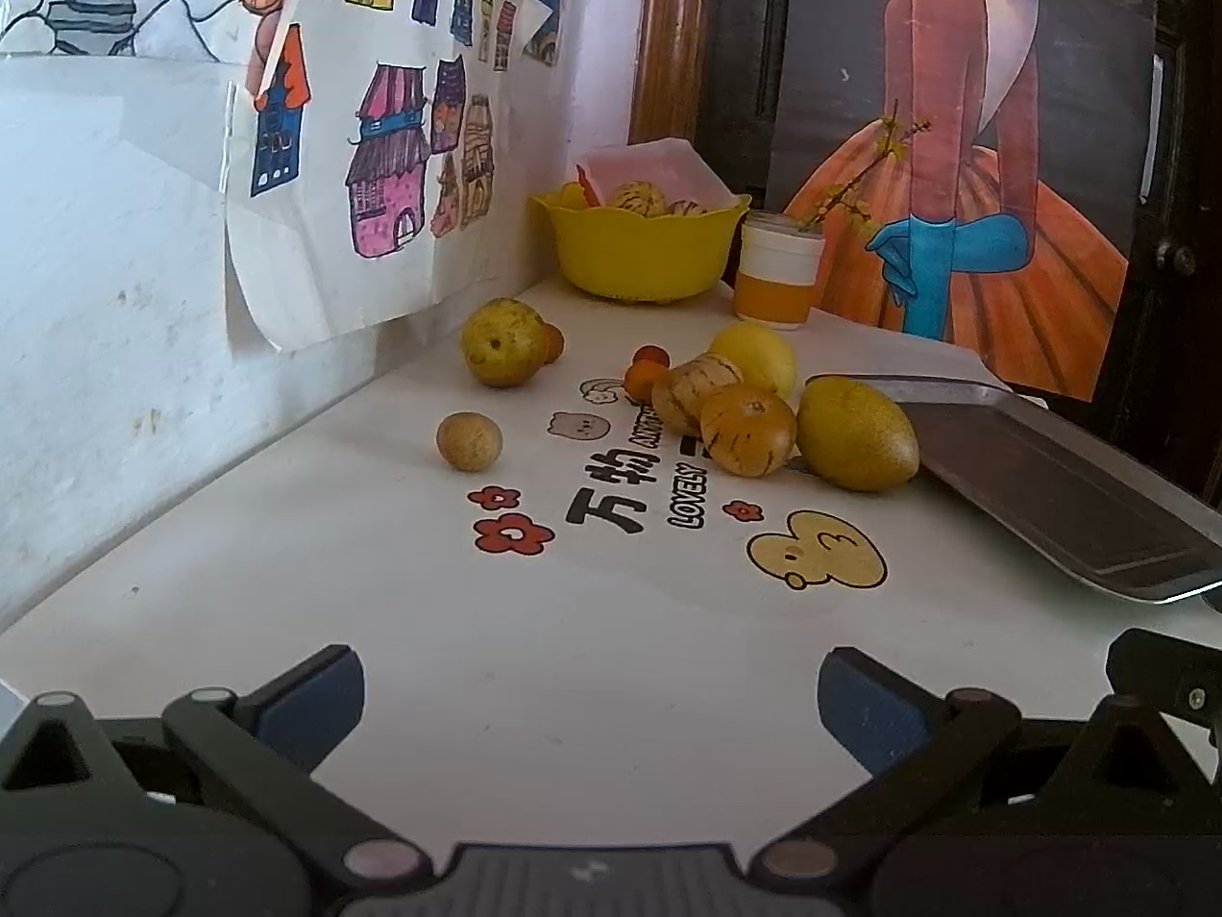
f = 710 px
[request] The small brown fruit @ (x=470, y=439) less wide than 4.3 centimeters? True or false?
[reply] true
[request] Tell me the distance between the camera and the orange round fruit @ (x=747, y=426). Report lengths in cm. A rough figure will do.
[reply] 33
[request] How wide should I open the fingers to get around the orange round fruit @ (x=747, y=426) in cm? A rough figure will do.
[reply] 5
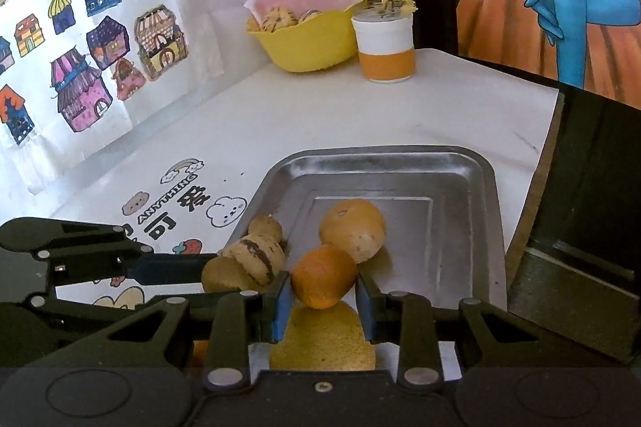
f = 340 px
[request] The small orange fruit @ (x=326, y=271) less wide than 6 centimeters? True or false?
[reply] true
[request] Tell me the distance between the camera and the small orange fruit @ (x=326, y=271). Report lengths in cm. A rough figure will do.
[reply] 14
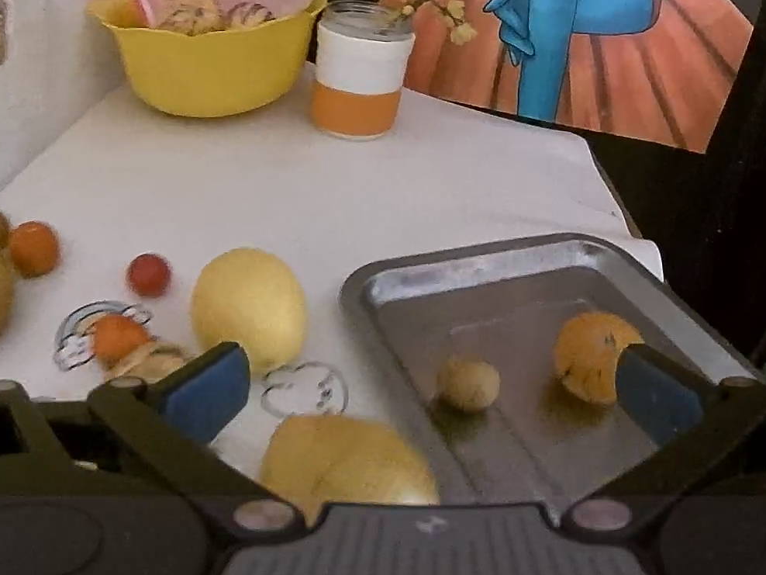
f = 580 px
[request] The orange-banded cup @ (x=365, y=43) less wide than 20 centimeters? True or false?
[reply] true
[request] Tell me the distance between the camera and the small red fruit @ (x=150, y=271). Report lengths in cm. A rough figure will do.
[reply] 28
